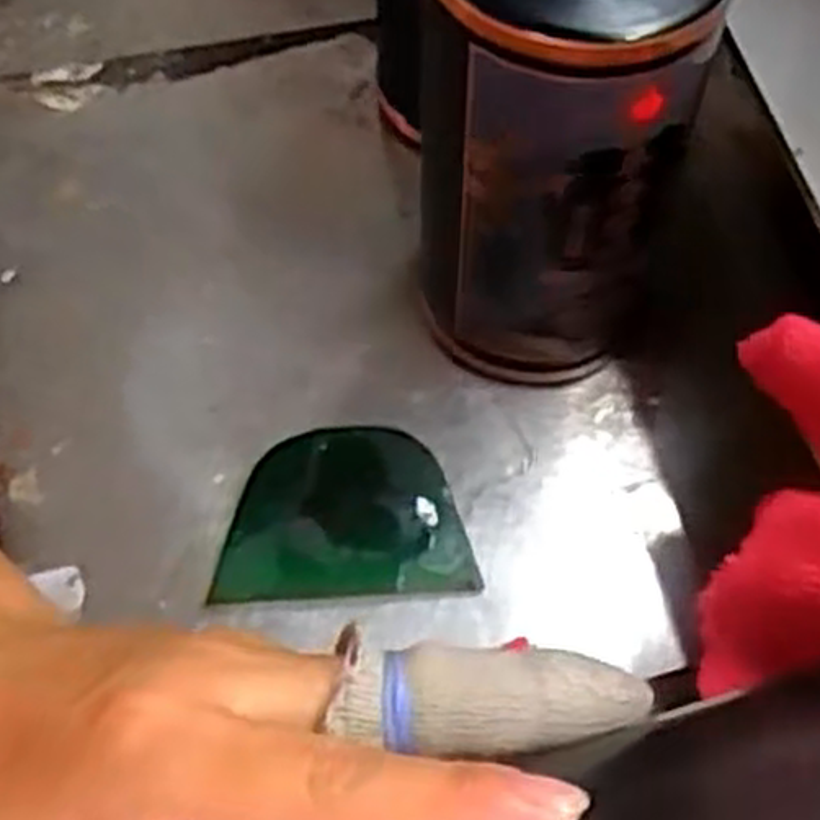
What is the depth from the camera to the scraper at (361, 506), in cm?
38.5
